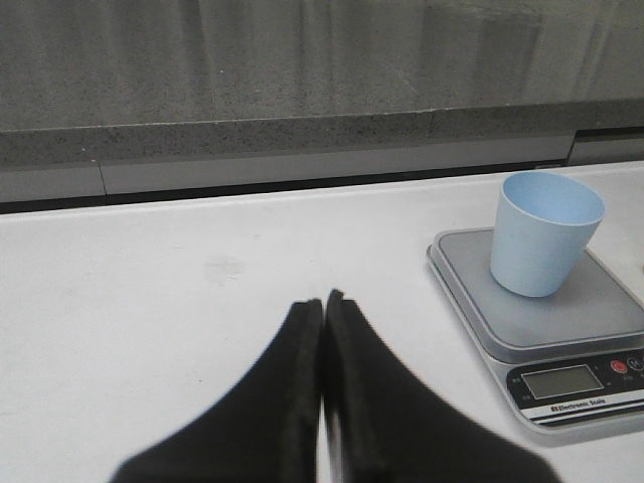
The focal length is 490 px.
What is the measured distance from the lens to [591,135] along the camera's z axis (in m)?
0.659

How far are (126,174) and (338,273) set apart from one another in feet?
0.851

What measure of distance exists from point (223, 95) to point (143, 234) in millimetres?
185

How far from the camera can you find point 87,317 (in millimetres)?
418

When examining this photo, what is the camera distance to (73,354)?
387 millimetres

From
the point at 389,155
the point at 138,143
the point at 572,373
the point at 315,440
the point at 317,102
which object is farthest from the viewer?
the point at 389,155

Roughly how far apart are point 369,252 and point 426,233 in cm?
7.1

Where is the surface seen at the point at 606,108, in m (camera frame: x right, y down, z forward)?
(0.348, -0.139, 0.614)

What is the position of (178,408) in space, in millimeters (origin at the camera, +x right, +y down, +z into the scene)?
(-101, 131, 352)

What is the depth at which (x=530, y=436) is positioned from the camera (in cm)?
34.3

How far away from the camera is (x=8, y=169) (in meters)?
0.511

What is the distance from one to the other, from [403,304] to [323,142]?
0.684ft

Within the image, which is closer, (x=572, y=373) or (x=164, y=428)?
(x=164, y=428)

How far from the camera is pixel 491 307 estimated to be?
1.296 feet

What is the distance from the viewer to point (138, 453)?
1.062 ft

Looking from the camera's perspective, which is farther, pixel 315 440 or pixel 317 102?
pixel 317 102

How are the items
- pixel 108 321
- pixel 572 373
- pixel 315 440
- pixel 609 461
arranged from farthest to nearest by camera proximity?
pixel 108 321, pixel 572 373, pixel 609 461, pixel 315 440

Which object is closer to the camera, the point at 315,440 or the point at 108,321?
the point at 315,440

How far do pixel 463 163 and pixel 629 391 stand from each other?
34.6 cm

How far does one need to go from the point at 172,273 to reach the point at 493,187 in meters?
0.391

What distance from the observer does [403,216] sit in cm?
55.3

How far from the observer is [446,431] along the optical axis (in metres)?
0.062

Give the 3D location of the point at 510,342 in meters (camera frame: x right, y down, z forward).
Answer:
(0.139, 0.089, 0.368)
